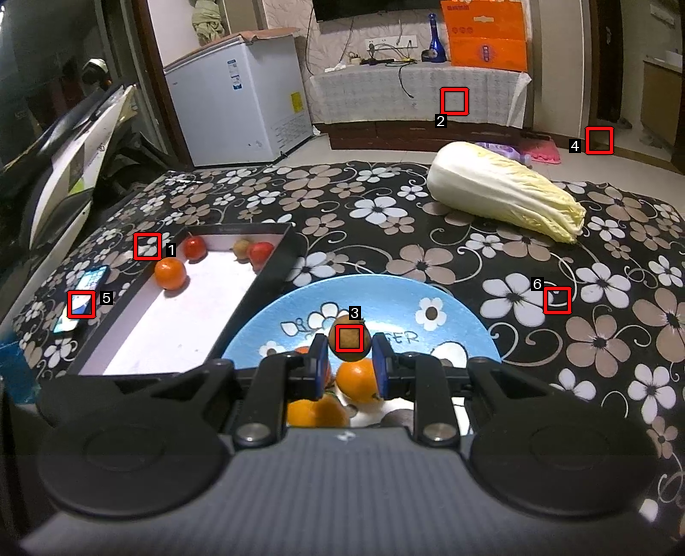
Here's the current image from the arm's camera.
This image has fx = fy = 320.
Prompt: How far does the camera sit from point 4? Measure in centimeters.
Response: 164.9

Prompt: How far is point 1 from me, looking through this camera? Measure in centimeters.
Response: 47.1

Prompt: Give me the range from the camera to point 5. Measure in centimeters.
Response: 35.9

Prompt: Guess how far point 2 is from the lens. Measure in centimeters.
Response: 144.4

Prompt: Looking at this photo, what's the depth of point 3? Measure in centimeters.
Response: 13.8

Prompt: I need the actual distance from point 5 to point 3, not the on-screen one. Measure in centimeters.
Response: 46.4

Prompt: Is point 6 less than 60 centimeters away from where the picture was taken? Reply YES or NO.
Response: YES

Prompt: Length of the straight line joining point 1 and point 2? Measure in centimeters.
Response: 156.1

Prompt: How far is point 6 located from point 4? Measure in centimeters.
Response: 234.3

